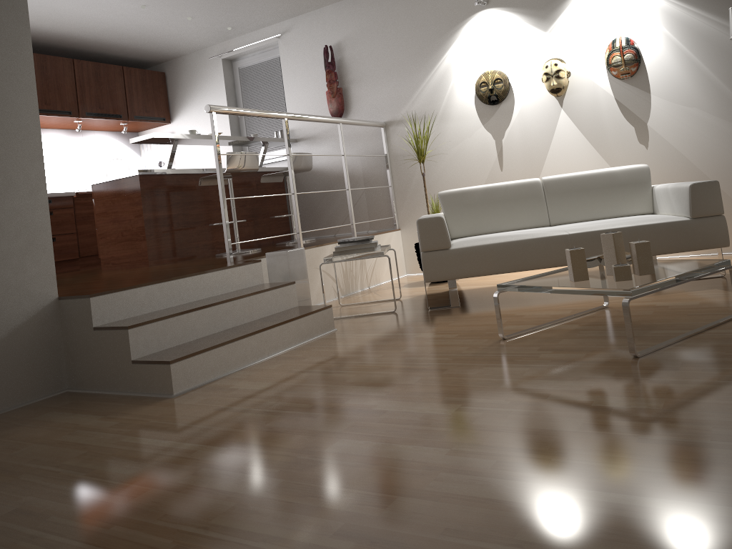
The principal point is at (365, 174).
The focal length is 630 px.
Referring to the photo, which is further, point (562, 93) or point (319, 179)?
point (319, 179)

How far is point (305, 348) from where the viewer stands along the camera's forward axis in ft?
10.7

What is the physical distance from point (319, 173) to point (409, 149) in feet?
3.52

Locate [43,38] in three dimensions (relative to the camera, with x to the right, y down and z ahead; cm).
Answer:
(-323, -136, 626)

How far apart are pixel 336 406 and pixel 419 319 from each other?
1.51 m

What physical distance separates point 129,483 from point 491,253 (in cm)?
247

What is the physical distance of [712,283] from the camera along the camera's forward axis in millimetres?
3558

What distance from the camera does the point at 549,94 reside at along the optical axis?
5261 millimetres

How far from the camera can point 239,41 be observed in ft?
23.2

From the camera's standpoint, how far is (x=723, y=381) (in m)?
1.94

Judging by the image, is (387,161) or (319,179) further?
(319,179)

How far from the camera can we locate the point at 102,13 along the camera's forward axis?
5798 mm

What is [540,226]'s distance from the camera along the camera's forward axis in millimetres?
4310

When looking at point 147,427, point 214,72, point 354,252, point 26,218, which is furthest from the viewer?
point 214,72

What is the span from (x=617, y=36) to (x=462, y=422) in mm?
3971

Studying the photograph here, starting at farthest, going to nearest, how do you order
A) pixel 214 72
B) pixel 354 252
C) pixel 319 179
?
pixel 214 72
pixel 319 179
pixel 354 252

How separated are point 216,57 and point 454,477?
6404 millimetres

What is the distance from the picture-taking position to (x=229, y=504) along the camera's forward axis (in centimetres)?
154

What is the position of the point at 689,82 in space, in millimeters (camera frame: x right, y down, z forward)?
(2435, -691, 4711)

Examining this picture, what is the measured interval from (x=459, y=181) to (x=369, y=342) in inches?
109

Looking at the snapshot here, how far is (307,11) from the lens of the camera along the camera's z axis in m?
6.53

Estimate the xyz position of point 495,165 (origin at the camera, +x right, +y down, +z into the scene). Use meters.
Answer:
(1.14, -0.08, 5.52)
